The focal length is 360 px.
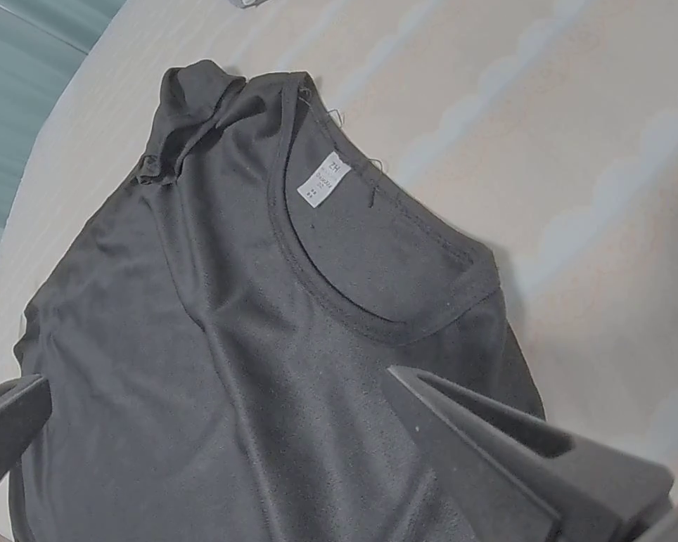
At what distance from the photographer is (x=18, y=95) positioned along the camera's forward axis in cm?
117.5

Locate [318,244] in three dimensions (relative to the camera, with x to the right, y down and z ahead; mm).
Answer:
(-11, -14, 204)

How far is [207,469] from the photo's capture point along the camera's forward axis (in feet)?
0.647

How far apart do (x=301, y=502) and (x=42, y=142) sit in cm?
138.8

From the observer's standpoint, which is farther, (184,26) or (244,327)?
(184,26)

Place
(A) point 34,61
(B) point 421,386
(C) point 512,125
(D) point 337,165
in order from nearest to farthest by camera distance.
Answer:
(B) point 421,386, (C) point 512,125, (D) point 337,165, (A) point 34,61

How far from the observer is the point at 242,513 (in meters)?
0.177

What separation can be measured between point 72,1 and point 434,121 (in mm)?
1693

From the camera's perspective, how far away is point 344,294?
18.9 centimetres

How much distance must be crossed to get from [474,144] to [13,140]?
2.260 meters

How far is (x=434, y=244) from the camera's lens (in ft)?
0.552

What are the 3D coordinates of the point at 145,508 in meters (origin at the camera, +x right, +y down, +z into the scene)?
(-0.117, 0.172, 0.212)

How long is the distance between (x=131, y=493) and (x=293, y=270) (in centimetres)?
20.4

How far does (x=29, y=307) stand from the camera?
17.65 inches

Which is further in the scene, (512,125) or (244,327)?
(244,327)

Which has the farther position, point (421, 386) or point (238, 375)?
point (238, 375)

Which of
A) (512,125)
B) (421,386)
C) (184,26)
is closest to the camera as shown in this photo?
(421,386)

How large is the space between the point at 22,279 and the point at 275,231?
0.675m

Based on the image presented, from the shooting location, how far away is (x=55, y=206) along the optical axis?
547 millimetres

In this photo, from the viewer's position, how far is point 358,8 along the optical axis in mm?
229

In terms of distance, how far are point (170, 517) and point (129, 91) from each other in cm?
58.1

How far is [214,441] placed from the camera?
0.201m

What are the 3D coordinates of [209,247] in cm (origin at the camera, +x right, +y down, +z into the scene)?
(-8.5, -1.5, 23.4)
